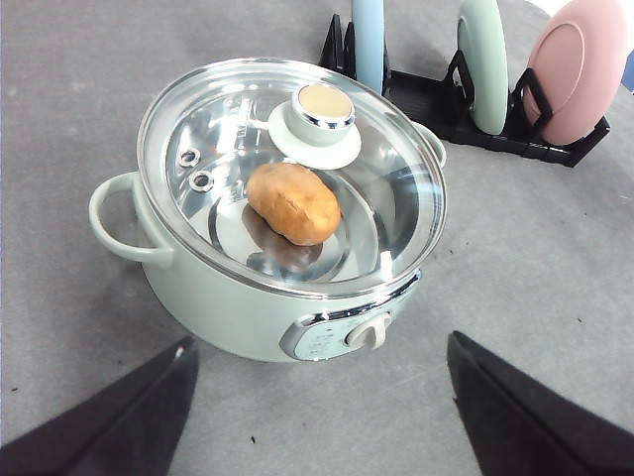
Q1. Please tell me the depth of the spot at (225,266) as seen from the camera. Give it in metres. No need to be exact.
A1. 0.28

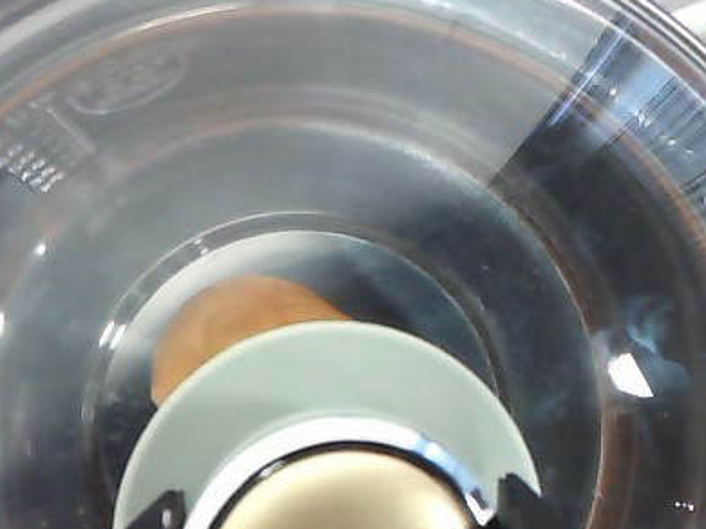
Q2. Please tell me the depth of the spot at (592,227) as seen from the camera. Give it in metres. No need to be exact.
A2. 0.22

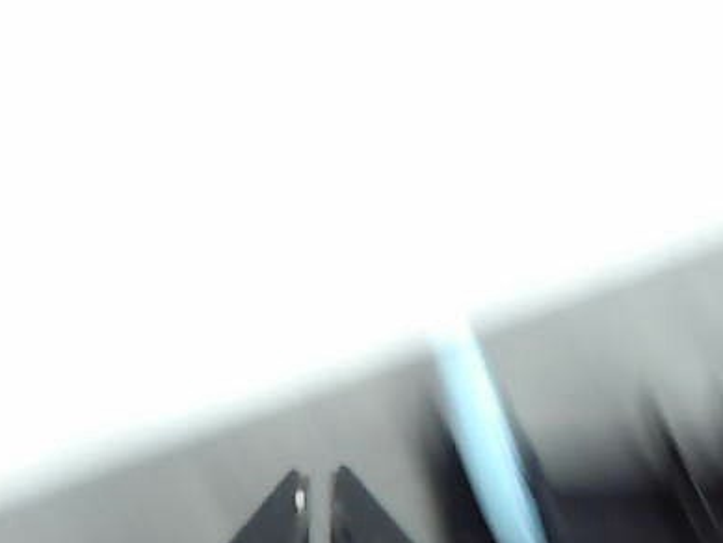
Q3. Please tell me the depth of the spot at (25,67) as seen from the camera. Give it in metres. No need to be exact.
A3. 0.61

